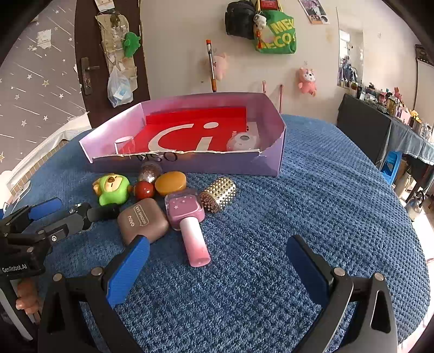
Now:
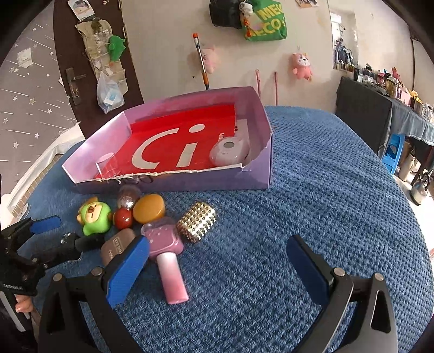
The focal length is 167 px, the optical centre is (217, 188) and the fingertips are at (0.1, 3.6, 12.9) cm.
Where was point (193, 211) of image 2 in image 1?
[217, 183]
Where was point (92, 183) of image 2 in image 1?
[111, 159]
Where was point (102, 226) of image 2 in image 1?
[121, 197]
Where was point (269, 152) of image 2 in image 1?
[282, 142]
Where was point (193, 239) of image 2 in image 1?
[215, 208]
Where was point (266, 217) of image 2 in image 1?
[277, 196]
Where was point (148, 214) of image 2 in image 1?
[171, 186]
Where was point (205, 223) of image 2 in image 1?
[227, 194]
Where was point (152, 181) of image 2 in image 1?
[176, 159]
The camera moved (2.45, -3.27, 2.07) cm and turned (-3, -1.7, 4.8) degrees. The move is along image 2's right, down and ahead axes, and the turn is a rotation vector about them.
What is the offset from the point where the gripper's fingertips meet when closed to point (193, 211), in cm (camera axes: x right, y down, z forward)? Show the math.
In image 1: (217, 183)
Lens distortion: small
Corrected for the turn = (217, 183) rotated by (3, 1.7, -4.8) degrees = (221, 174)
Disparity in y = 174 - 211 = -37 px
Pixels from centre = 174 - 188 = -14 px
Depth = (focal length · move down - pixels from centre · move ahead) / disparity = (167 · (-3.27) - (-14) · 2.07) / (-37) = (-546.09 - (-28.98)) / (-37) = -517.11 / (-37) = 14.0 cm
Right of the camera = (x - centre x) · depth / focal length = (193 - 217) · 14.0 / 167 = -2.0 cm
Down from the camera = (y - centre y) · depth / focal length = (211 - 188) · 14.0 / 167 = 1.9 cm
Offset = (right, down, depth) - fingertips = (-2.0, 1.9, 14.0) - (0.1, 3.6, 12.9) = (-2.1, -1.7, 1.1) cm
Between the fingers? maybe
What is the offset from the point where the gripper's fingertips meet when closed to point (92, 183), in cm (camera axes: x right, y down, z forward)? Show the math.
In image 1: (111, 159)
Lens distortion: too large to triangulate
Estimated depth ≈ 18.6 cm
Right of the camera ≈ -17.6 cm
Down from the camera ≈ -0.7 cm
Offset = (right, down, depth) - fingertips = (-17.6, -0.7, 18.6) - (0.1, 3.6, 12.9) = (-17.7, -4.3, 5.7) cm
Between the fingers? no
